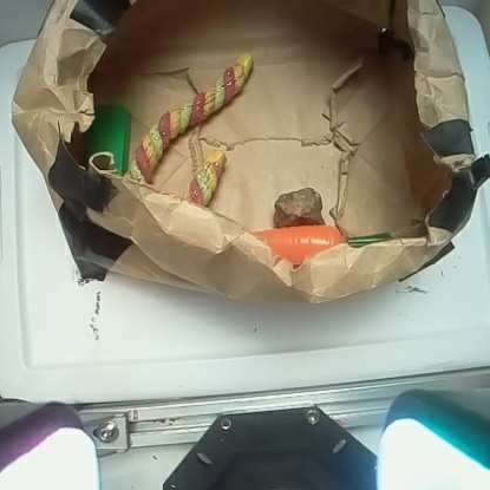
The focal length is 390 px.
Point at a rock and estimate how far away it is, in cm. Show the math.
Position in the image: (298, 207)
Edges: (275, 209), (321, 206)
Size in the image = √((321 − 275)² + (209 − 206)²) = 46 px
True size ≈ 3.3 cm
Distance = focal length × true size / size in the image = 390 × 3.3 / 46 = 28.0 cm
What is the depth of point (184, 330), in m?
0.292
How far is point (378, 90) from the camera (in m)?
0.296
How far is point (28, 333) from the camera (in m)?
0.297
